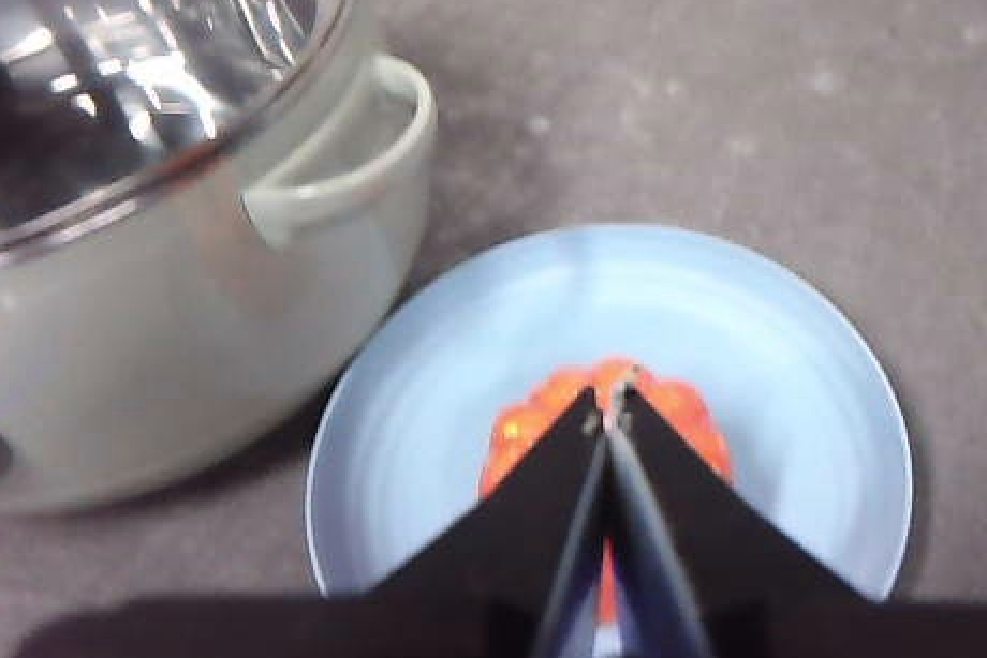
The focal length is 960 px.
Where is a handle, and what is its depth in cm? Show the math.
Position in the image: (280, 206)
Edge pixels: (264, 241), (425, 80)
Apparent span = √((425 - 264)² + (241 - 80)²) = 228 px
Real span ≈ 7.1 cm
Distance = focal length × real span / apparent span = 960 × 7.1 / 228 = 29.9 cm
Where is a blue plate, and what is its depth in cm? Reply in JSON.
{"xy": [689, 303], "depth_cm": 38.6}
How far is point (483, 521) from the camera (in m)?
0.091
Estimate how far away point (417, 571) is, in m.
0.083
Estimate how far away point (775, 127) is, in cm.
46.4
